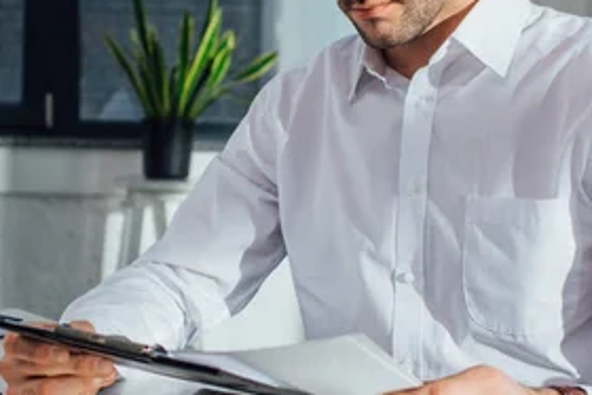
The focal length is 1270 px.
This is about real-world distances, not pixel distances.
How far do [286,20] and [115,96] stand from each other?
574 mm

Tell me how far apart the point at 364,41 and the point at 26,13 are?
88.8 inches

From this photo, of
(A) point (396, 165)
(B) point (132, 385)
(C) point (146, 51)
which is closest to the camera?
(B) point (132, 385)

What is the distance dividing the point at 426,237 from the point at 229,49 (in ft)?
6.33

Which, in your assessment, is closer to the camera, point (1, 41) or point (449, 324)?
point (449, 324)

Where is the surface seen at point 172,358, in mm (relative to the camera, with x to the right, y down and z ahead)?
(-101, 131, 1039)

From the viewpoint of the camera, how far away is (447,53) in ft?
5.27

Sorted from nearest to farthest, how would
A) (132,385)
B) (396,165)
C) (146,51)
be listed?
1. (132,385)
2. (396,165)
3. (146,51)

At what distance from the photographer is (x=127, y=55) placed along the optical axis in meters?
3.83

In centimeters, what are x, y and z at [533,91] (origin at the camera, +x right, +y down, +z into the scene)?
(29, -13, 156)

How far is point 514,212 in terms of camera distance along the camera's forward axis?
1.52 meters

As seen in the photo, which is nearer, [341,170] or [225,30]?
[341,170]

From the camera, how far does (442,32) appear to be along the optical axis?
166cm

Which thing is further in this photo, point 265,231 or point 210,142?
point 210,142

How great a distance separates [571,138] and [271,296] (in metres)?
2.24

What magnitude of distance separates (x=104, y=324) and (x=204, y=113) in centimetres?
239

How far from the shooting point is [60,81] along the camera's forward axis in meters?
3.73

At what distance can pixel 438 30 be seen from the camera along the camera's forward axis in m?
1.66

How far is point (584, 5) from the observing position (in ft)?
12.7

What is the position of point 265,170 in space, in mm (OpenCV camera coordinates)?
(-43, -39, 1797)

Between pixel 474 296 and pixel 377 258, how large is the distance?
0.48 ft

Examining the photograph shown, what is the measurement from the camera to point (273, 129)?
1.79 m

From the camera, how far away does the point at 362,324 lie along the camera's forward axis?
63.7 inches
